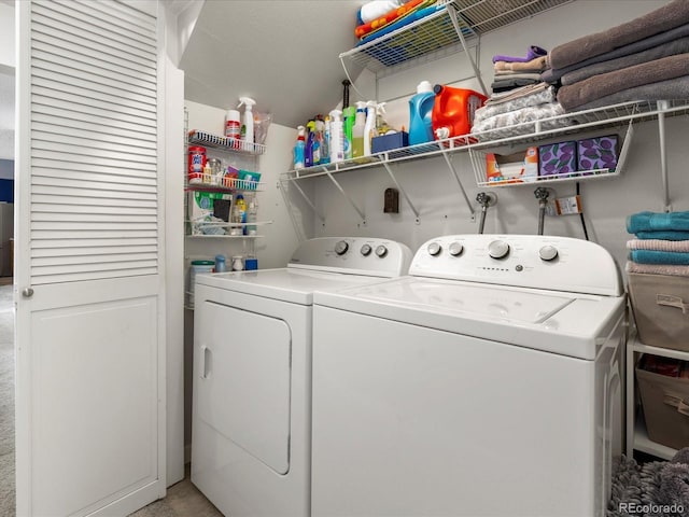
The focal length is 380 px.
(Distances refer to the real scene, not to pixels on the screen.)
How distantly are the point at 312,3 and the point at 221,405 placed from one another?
6.46 feet

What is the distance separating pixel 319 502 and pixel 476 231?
1.38 meters

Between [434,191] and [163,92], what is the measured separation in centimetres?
144

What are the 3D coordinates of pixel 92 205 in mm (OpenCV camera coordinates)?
(-1058, -223, 1610)

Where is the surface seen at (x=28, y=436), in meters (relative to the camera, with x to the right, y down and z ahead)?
(-1.20, 0.68, 1.46)

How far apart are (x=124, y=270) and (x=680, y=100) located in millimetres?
2172

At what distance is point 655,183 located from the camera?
147cm

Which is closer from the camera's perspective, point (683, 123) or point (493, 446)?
point (493, 446)

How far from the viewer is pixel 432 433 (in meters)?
1.02

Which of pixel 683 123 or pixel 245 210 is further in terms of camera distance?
pixel 245 210

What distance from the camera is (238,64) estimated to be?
2.05m

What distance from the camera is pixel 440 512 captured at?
1.01 meters

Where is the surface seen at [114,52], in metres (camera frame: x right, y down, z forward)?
(-0.99, -0.89, 1.66)

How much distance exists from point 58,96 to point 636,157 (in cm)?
228

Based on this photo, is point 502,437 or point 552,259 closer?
point 502,437

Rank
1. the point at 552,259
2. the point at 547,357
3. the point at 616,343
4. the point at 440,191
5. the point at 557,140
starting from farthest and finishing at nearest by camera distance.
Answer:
the point at 440,191
the point at 557,140
the point at 552,259
the point at 616,343
the point at 547,357

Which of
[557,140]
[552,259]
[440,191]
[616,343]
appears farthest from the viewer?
[440,191]

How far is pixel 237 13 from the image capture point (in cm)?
183

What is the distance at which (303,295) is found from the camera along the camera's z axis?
4.43 ft

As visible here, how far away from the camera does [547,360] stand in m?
0.83

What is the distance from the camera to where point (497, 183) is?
1.67 m

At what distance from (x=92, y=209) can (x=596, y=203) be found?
2113 mm

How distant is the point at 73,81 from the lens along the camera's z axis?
1541 mm
